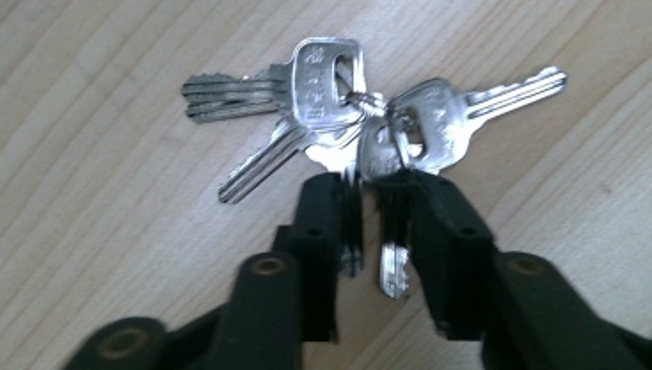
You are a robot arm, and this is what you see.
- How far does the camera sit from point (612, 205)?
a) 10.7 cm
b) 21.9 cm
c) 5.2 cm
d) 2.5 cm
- a
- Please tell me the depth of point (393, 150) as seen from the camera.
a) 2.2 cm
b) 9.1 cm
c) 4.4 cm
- b
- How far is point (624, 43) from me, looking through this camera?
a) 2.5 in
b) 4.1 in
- b
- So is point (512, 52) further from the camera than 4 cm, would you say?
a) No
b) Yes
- b
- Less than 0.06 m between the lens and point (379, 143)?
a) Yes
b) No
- b
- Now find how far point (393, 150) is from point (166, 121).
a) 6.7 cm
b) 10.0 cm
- a
